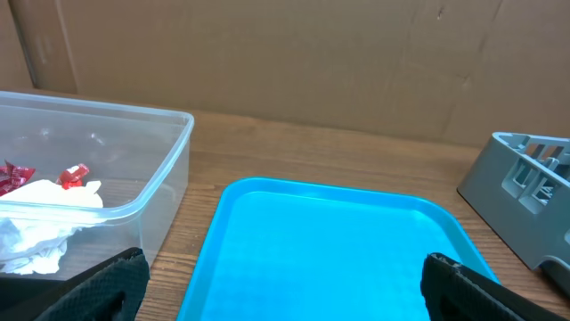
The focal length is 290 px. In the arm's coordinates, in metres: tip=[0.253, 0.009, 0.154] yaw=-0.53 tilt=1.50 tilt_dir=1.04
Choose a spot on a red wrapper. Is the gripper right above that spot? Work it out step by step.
Red wrapper: at (14, 174)
Going straight down, the gripper lands: below the picture
Offset right in the picture: about -0.281 m
Offset up in the picture: about 0.196 m
Picture right, in the arm's axes = (cos(yaw), sin(yaw)) = (cos(-0.53), sin(-0.53)) = (0.863, -0.506)
Picture up, in the arm's axes = (-sin(yaw), cos(yaw)) = (0.506, 0.863)
Move = offset right * picture right + offset up * picture up = -0.281 * (0.863, -0.506) + 0.196 * (0.506, 0.863) = (-0.143, 0.311) m
Target = tip + move = (0.253, 0.009) + (-0.143, 0.311) = (0.110, 0.320) m
Length of the move = sqrt((-0.143)^2 + 0.311^2) = 0.342 m
Lined up (within 0.02 m)? 0.342 >= 0.02, so no
